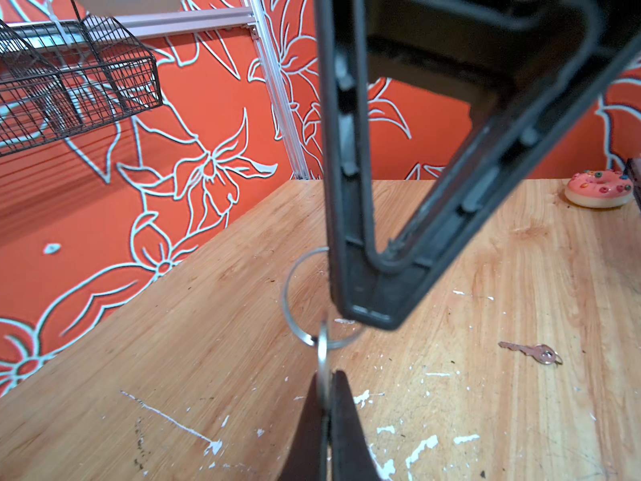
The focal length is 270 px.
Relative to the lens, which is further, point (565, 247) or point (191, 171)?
point (191, 171)

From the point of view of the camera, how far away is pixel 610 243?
0.313m

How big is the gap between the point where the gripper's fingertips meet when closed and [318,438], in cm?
2.9

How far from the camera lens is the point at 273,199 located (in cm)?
71.6

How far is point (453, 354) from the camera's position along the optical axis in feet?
0.876

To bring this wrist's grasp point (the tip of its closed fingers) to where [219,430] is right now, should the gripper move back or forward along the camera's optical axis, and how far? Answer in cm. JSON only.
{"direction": "forward", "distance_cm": 18.0}

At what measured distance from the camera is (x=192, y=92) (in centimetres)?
58.5

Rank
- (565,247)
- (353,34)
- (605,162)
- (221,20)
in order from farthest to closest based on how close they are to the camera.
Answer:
1. (221,20)
2. (605,162)
3. (565,247)
4. (353,34)

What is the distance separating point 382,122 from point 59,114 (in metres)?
0.598

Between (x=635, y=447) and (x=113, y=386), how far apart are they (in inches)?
20.24

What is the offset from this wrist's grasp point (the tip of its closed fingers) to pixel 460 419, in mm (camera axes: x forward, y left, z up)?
(129, -114, -90)

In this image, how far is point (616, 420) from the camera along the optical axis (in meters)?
0.195

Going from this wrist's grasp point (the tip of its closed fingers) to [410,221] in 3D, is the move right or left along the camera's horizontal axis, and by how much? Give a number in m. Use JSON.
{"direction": "right", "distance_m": 0.021}

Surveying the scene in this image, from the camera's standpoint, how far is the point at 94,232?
1.599 ft

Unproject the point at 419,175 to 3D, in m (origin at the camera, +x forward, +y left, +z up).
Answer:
(0.664, -0.248, 0.152)

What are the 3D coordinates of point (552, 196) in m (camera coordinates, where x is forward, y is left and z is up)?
(0.413, -0.366, 0.066)

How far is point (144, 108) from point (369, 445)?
1.687 ft

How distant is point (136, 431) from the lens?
301 mm

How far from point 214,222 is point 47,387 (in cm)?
37.6

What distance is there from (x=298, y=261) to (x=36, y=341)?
0.433m

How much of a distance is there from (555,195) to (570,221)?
2.91 inches

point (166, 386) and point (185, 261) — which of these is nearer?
point (166, 386)

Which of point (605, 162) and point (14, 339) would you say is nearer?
point (14, 339)

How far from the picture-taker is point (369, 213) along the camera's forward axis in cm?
5.7

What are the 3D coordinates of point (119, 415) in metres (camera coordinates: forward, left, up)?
(0.323, 0.231, -0.188)

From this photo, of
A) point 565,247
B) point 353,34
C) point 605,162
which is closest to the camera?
point 353,34

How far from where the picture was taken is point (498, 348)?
25.9 centimetres
